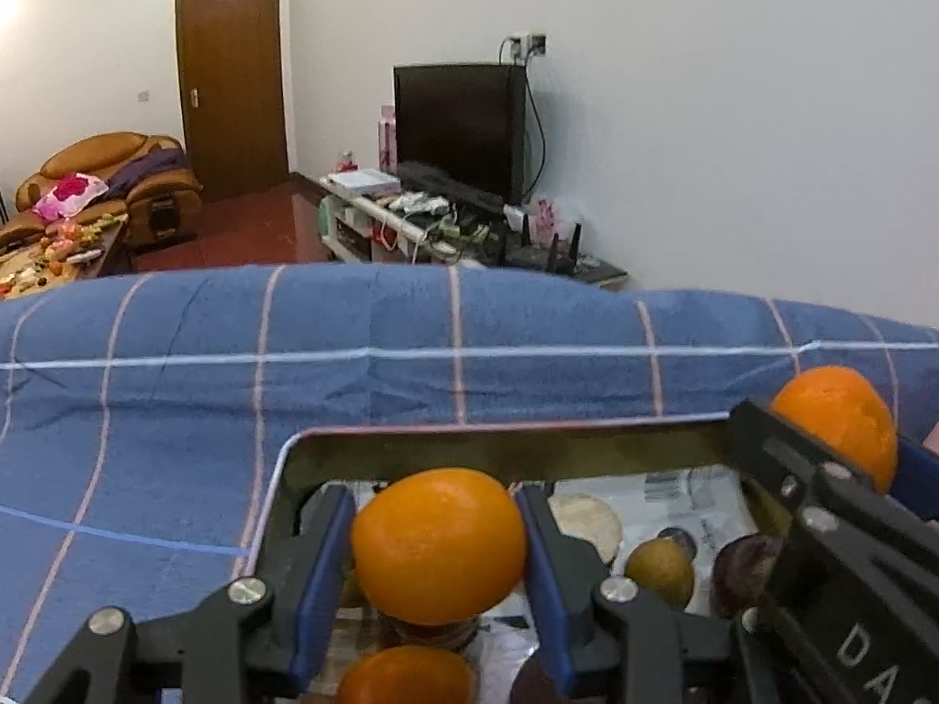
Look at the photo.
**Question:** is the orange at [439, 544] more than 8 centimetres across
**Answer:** No

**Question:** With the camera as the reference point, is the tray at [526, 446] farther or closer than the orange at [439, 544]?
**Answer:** farther

